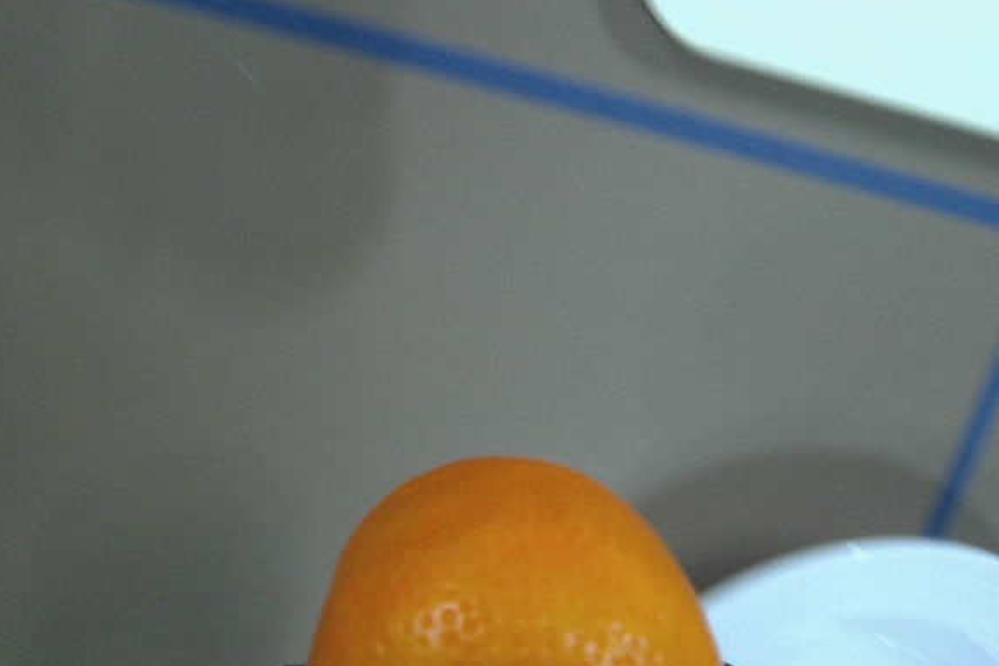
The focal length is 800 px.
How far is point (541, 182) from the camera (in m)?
0.26
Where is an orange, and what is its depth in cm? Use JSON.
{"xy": [493, 566], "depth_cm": 11.9}
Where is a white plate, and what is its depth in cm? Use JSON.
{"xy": [870, 606], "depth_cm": 28.0}
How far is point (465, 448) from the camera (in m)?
0.28
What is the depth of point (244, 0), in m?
0.24
